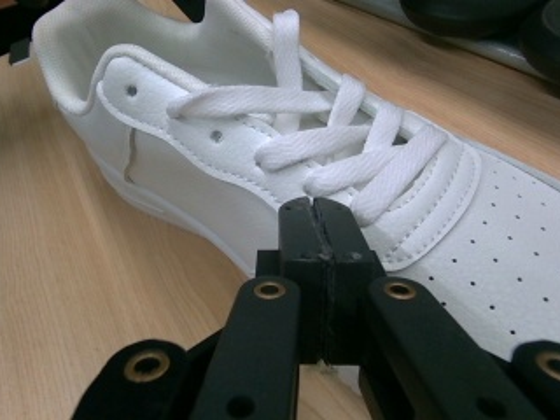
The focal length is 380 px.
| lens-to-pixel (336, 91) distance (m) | 0.13 |
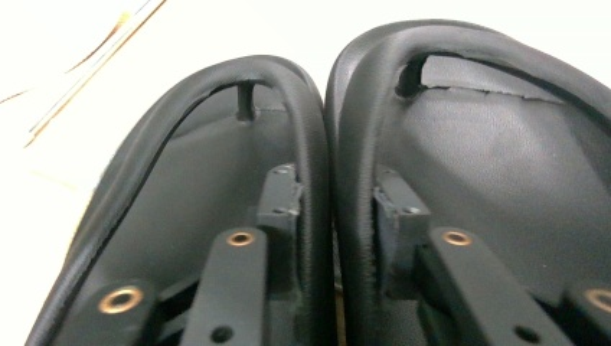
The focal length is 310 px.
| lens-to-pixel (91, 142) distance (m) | 0.23 |
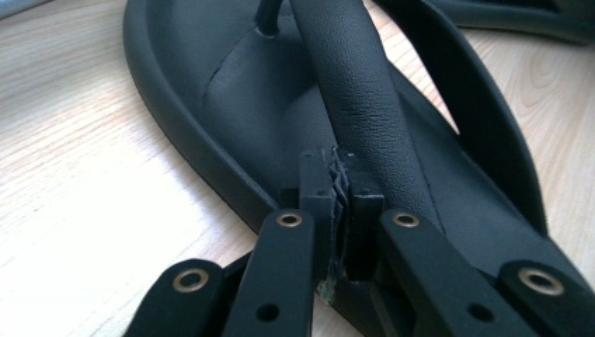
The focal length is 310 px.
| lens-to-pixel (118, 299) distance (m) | 0.10 |
